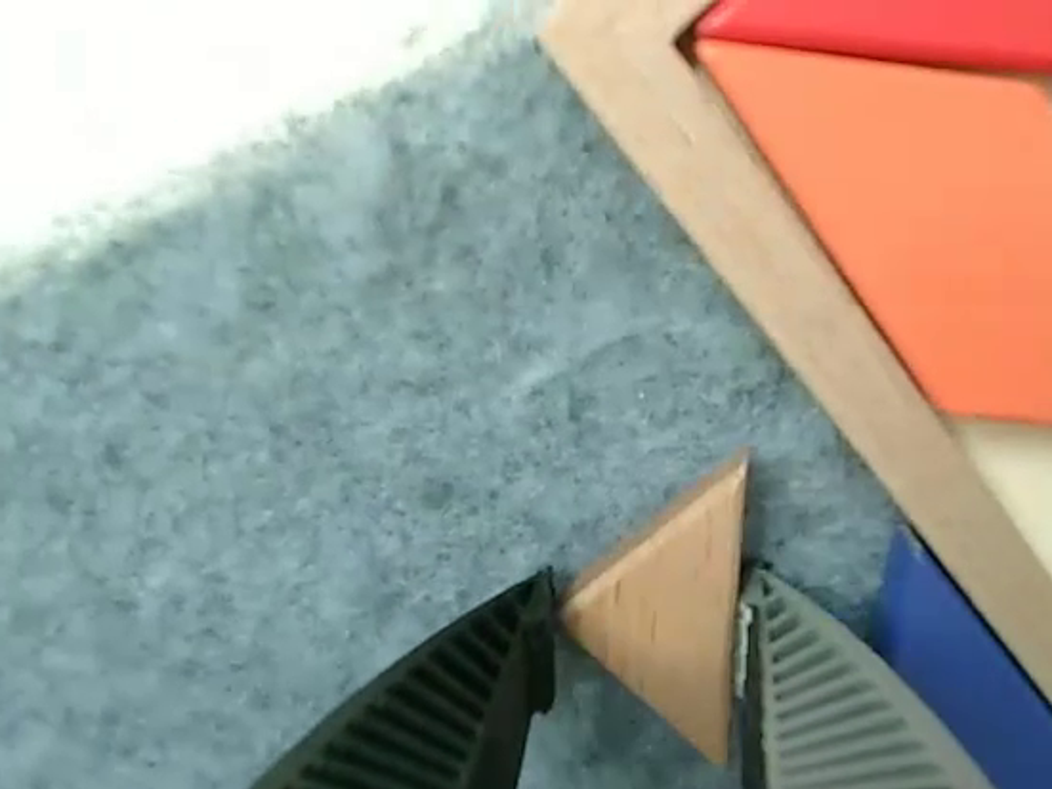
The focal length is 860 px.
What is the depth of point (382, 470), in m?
0.114
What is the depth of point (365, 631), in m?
0.124
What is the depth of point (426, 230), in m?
0.102
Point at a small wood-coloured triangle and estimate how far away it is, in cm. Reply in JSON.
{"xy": [667, 598], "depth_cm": 11.1}
